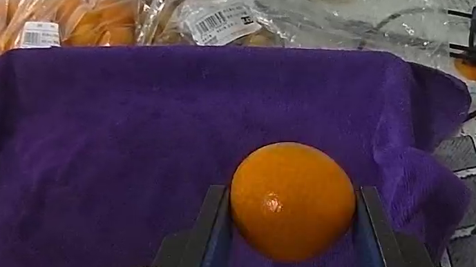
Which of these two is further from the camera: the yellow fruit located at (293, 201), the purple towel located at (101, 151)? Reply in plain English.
Between the purple towel located at (101, 151) and the yellow fruit located at (293, 201), the one that lies farther from the camera is the purple towel.
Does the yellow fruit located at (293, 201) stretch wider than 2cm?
yes
